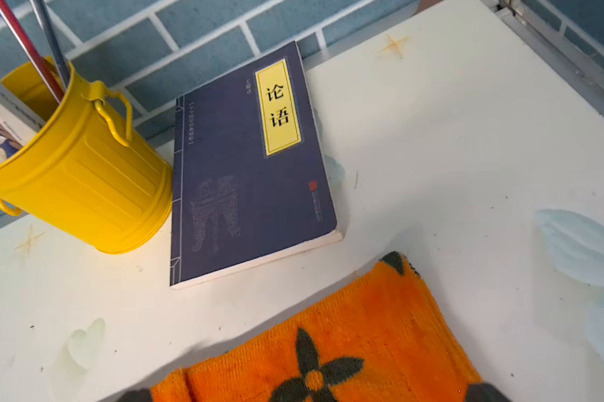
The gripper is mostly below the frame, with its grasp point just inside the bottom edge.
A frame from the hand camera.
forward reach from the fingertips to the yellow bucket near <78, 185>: 15.6 cm.
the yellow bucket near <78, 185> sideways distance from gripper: Left by 14.9 cm.
